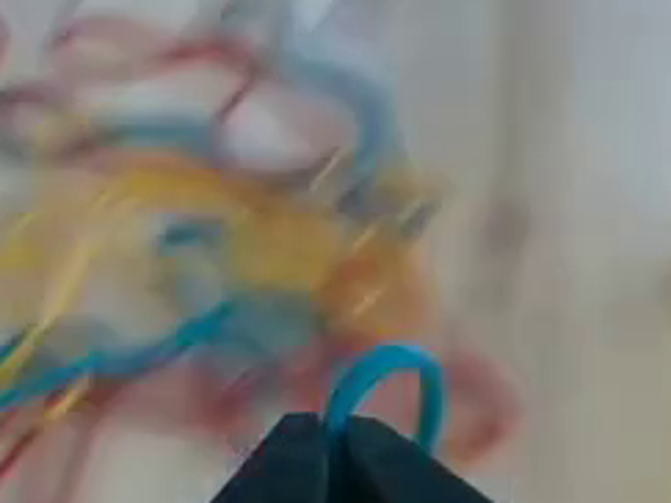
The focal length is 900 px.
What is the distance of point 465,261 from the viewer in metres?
0.34

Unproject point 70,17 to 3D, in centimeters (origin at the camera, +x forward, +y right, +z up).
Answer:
(37.5, -11.1, 9.7)

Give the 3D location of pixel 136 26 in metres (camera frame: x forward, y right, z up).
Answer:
(0.380, -0.084, 0.094)

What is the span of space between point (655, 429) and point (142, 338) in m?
0.17

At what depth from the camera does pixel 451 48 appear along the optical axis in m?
0.42

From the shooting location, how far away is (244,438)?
0.27 metres

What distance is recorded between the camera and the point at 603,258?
1.171 feet

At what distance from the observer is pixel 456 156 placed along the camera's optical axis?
37.5 centimetres

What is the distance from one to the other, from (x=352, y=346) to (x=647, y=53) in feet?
0.79

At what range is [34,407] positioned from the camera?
262 mm

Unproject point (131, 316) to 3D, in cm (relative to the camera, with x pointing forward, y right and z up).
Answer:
(29.1, -6.7, -2.1)

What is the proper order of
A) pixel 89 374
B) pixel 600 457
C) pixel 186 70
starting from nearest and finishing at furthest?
pixel 89 374 → pixel 600 457 → pixel 186 70

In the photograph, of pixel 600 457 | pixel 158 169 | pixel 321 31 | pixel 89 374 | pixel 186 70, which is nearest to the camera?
pixel 89 374

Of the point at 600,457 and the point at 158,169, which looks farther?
the point at 158,169

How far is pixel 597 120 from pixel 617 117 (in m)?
0.01

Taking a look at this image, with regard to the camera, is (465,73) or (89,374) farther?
(465,73)

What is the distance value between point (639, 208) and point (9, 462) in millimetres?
263

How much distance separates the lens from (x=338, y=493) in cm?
9.1

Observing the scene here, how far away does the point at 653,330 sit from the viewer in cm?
33.9

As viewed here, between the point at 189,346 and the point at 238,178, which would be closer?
the point at 189,346

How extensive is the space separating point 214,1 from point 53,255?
0.518ft

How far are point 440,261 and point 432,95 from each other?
0.09 meters

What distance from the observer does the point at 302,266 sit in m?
0.32
